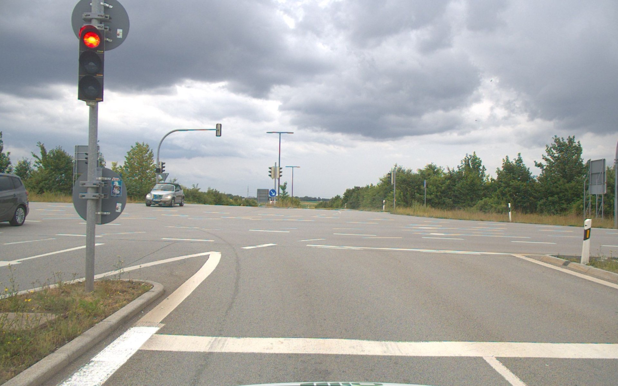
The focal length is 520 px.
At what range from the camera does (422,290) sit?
27.1ft

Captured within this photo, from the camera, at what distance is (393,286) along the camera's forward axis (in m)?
8.55

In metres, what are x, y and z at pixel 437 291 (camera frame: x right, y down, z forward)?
(1.93, 1.51, 8.14)

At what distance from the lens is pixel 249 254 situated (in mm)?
11525

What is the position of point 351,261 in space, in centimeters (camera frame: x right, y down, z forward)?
(82, 148, 1130)

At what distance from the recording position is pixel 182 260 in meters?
10.5

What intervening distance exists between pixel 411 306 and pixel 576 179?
3905 cm

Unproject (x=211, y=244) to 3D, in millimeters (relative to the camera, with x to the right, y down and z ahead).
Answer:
(-2620, 1343, 13330)

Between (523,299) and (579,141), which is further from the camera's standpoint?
(579,141)

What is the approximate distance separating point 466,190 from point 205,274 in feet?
130

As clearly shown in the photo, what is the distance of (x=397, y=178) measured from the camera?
2023 inches

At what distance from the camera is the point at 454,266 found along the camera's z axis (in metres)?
10.9

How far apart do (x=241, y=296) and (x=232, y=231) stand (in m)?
9.91

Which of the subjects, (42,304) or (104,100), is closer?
(42,304)

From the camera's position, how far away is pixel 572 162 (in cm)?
4135

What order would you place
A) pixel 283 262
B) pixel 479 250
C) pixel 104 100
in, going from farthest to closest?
pixel 479 250 > pixel 283 262 > pixel 104 100

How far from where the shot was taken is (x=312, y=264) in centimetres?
1051

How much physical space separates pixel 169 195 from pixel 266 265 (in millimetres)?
24950

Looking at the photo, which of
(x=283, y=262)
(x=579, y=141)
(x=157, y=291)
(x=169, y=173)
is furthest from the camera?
(x=169, y=173)

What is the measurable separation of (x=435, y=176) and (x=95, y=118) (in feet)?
141

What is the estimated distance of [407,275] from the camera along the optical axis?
31.9 feet

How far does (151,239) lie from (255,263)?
4798 millimetres
